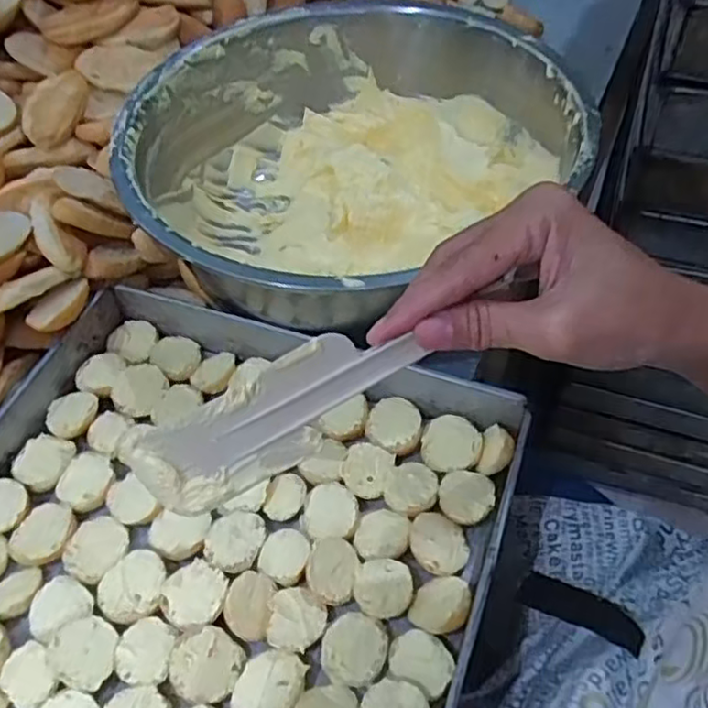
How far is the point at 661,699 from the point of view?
0.232 m

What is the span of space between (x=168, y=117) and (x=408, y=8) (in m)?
0.258

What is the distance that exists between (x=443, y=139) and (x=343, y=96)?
123 millimetres

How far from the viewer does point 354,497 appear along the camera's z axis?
46.8 cm

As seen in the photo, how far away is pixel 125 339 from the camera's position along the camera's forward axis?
1.866 feet

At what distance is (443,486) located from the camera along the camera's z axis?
0.469 m

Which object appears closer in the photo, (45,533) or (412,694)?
(412,694)

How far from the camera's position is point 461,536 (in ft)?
1.463

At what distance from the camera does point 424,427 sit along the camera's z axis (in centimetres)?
49.8

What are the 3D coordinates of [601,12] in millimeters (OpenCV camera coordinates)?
(354, -489, 929)

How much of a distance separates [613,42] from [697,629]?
39.63 inches

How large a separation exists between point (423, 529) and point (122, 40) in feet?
1.766

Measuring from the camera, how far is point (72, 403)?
1.714 feet

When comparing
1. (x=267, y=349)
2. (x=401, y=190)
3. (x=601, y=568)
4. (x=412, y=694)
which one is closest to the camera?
(x=412, y=694)

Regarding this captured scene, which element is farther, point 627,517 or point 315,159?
point 315,159

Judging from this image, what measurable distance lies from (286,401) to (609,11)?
36.92 inches

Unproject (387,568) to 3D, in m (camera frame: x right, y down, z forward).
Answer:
(0.022, 0.140, 0.432)

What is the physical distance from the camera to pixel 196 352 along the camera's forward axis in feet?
1.816

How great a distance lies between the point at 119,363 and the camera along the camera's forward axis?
545 millimetres

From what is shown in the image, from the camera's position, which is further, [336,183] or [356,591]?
[336,183]

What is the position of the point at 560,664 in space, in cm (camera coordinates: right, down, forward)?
(12.7, 19.1, 40.6)

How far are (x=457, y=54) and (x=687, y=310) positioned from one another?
0.472 m

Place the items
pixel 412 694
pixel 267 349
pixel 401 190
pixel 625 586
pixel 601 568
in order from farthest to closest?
pixel 401 190 > pixel 267 349 > pixel 601 568 > pixel 625 586 > pixel 412 694
